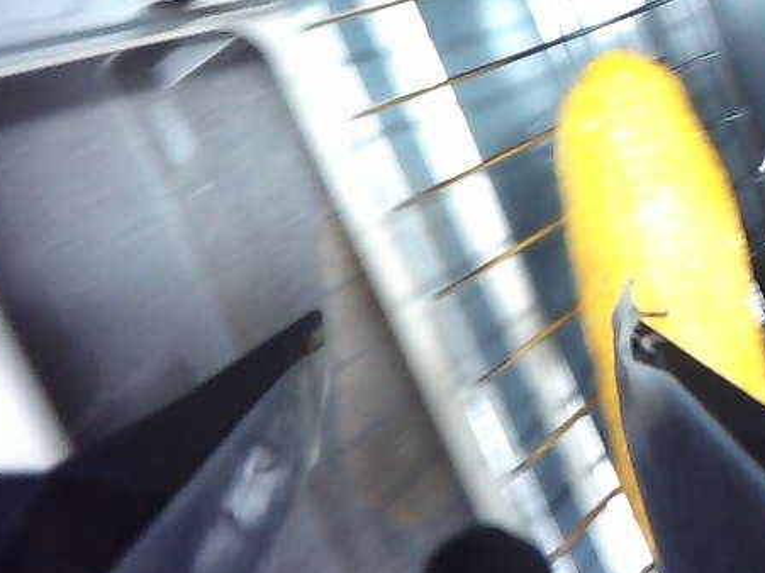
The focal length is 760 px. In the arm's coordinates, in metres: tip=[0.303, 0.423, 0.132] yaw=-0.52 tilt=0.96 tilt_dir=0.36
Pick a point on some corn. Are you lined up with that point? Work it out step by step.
Corn: pixel (642, 177)
Spot straight below the gripper: (204, 365)
Error right in the image ≈ 0.068 m
Error up in the image ≈ 0.047 m
Image right, in the arm's axes = (cos(yaw), sin(yaw)) = (cos(-0.52), sin(-0.52)) = (0.868, -0.497)
Image up, in the arm's axes = (-sin(yaw), cos(yaw)) = (0.497, 0.868)
Move = error right × image right + error up × image up = 0.068 × (0.868, -0.497) + 0.047 × (0.497, 0.868) = (0.082, 0.007) m
Target = tip + move = (0.303, 0.423) + (0.082, 0.007) = (0.385, 0.430) m
Length of the move = √(0.082² + 0.007²) = 0.082 m
Lined up (within 0.02 m)? 0.082 ≥ 0.02, so no
